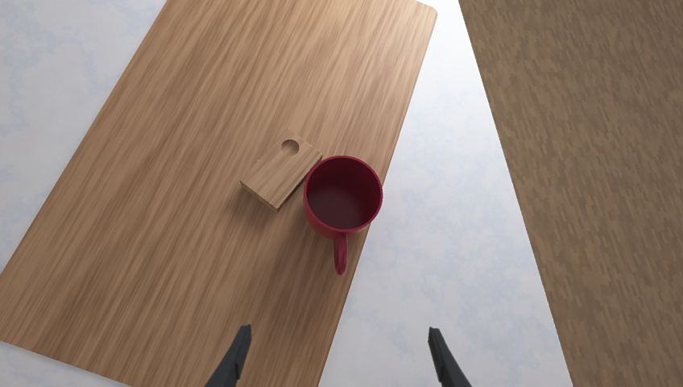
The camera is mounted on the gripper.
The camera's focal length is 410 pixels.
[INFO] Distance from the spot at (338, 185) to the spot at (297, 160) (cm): 6.1
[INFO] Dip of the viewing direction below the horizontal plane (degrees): 71
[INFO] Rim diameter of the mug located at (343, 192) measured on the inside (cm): 8.1
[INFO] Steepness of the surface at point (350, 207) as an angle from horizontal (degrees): 0
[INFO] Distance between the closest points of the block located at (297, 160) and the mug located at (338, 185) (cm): 1.1
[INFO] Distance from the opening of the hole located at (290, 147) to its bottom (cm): 0.6
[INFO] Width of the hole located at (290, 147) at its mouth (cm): 2.2
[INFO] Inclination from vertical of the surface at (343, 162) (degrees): 1
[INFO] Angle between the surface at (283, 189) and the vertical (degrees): 90
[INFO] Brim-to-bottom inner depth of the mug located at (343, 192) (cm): 6.4
